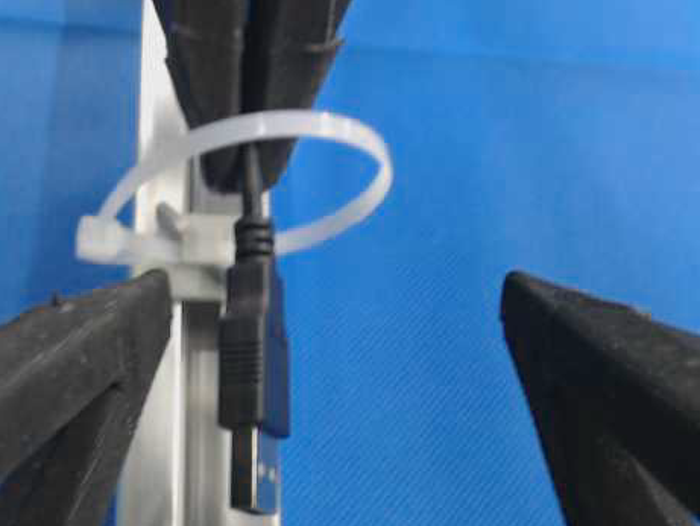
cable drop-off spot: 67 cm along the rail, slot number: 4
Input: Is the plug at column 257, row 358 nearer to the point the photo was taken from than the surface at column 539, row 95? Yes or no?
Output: Yes.
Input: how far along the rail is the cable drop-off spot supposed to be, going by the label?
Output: the label puts it at 67 cm along the rail.
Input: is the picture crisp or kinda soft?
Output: it's kinda soft and a bit blurry overall.
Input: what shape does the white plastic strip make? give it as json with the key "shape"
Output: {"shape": "loop"}
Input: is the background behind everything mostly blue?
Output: yes, the background is mostly blue.
